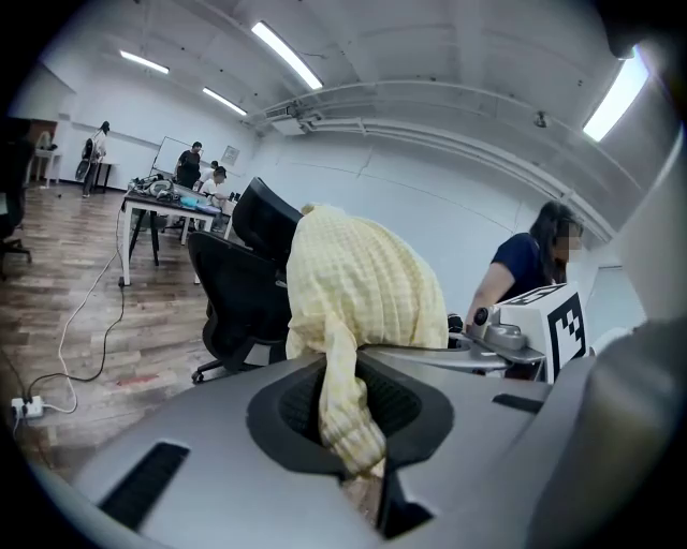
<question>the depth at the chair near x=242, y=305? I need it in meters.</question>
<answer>0.43</answer>
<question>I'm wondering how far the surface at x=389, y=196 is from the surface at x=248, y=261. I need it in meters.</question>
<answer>2.38</answer>
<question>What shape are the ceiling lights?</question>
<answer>Long, narrow bars</answer>
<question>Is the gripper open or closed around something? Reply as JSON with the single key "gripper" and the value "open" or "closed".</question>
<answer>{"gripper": "closed"}</answer>
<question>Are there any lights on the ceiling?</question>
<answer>Yes, there are several lit lights on the ceiling.</answer>
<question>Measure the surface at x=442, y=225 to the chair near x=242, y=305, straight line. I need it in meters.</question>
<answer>2.27</answer>
